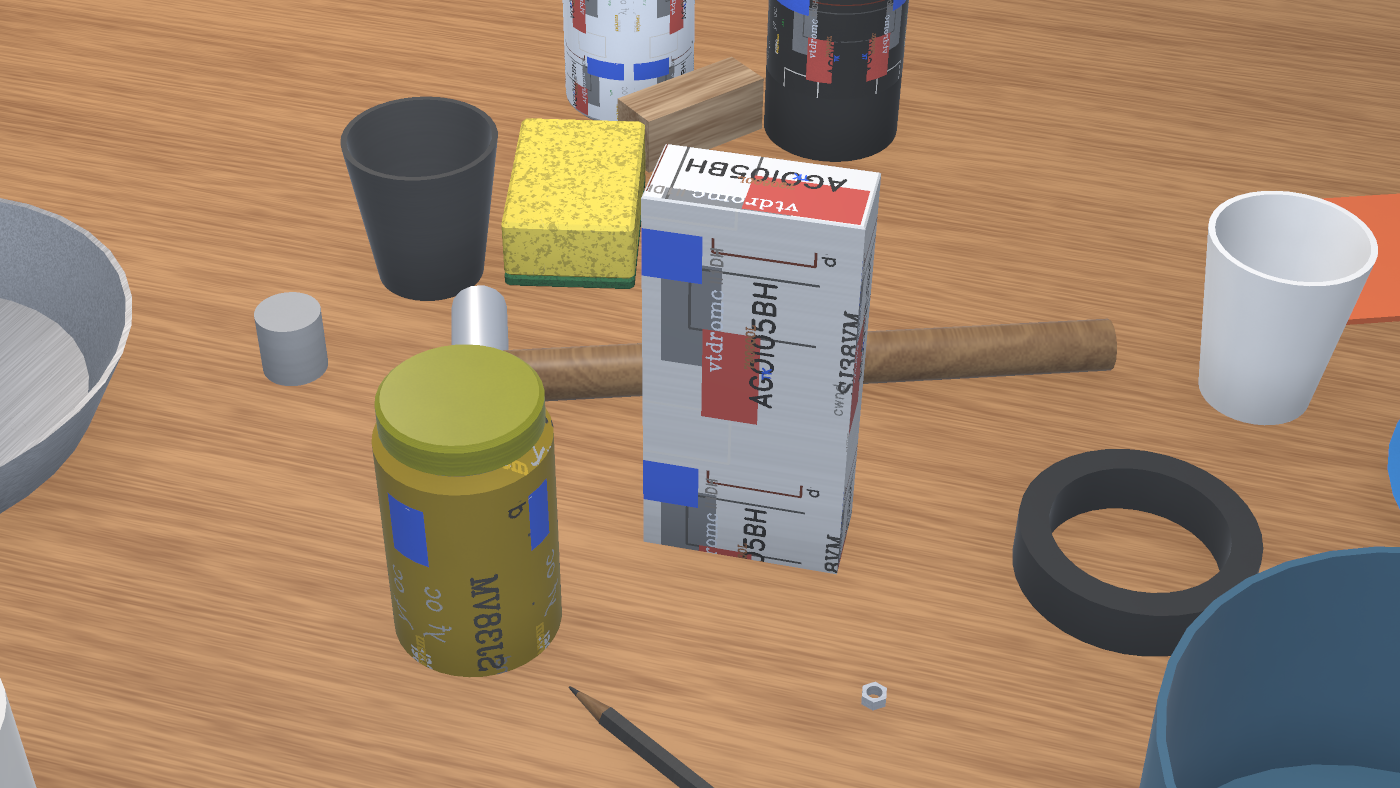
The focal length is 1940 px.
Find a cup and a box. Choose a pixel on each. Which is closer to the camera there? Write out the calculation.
Cup: pixel (1271, 317), depth ≈ 85.9 cm
Box: pixel (754, 353), depth ≈ 76.1 cm
Comparison: 76.1 < 85.9
Closer to the camera: box
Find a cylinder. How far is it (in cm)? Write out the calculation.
Pixel: (291, 338)
Edge pixels: (284, 293), (299, 385)
Span in the image = √((299 − 284)² + (385 − 293)²) = 93 px
Real span ≈ 4.4 cm
Depth = focal length × real span ÷ span in the image = 1940 × 4.4 ÷ 93 = 91.8 cm
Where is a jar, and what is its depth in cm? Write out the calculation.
Pixel: (468, 509)
Edge pixels: (451, 345), (492, 674)
Span in the image = √((492 − 451)² + (674 − 345)²) = 332 px
Real span ≈ 13.4 cm
Depth = focal length × real span ÷ span in the image = 1940 × 13.4 ÷ 332 = 78.3 cm
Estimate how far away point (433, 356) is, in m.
0.740
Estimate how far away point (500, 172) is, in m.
1.064
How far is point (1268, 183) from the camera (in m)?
1.066
